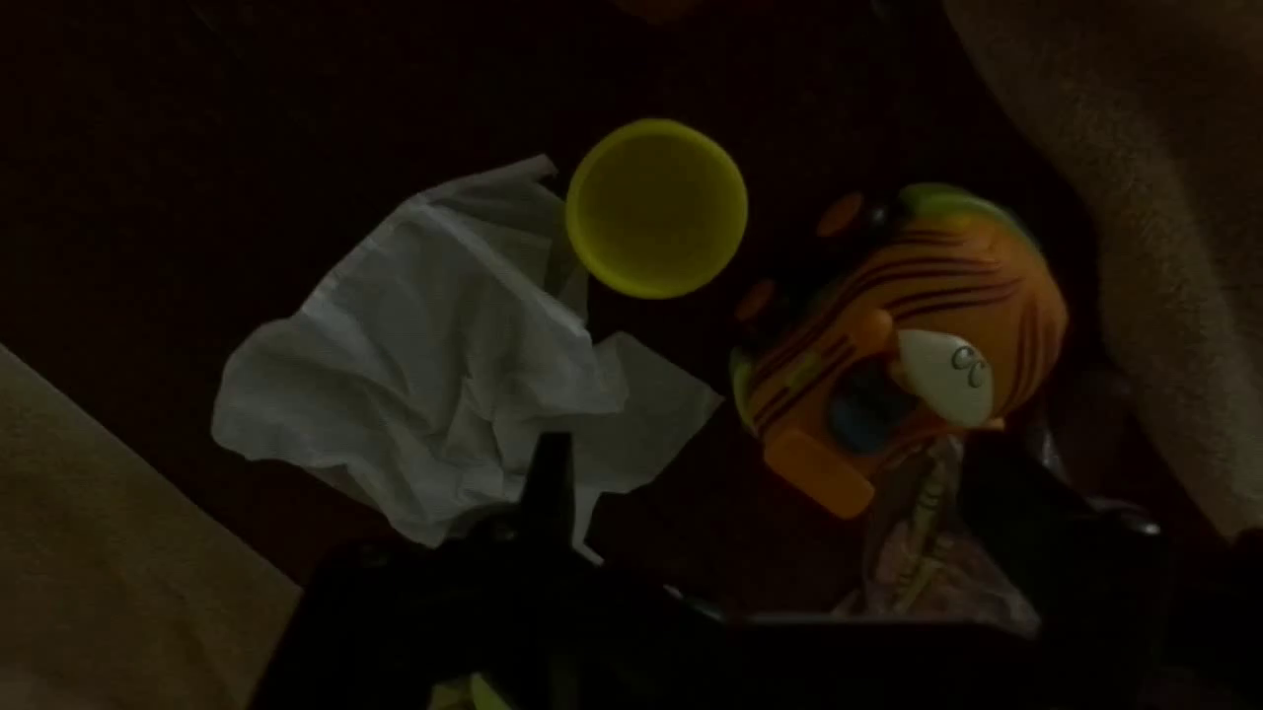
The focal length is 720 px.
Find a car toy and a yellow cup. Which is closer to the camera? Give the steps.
Car toy: at (928, 287), depth ≈ 23.2 cm
Yellow cup: at (656, 209), depth ≈ 26.0 cm
Comparison: 23.2 < 26.0
Closer to the camera: car toy
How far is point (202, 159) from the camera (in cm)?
25.9
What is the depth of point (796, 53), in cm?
24.1
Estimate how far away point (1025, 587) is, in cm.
13.5
